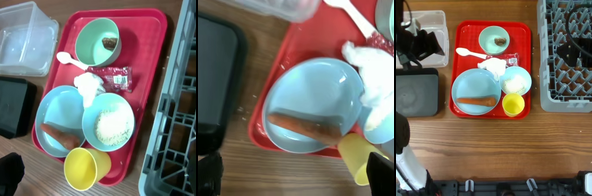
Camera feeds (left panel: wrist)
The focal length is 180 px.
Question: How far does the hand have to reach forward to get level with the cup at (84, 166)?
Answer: 20.6 cm

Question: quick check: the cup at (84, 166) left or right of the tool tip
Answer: left

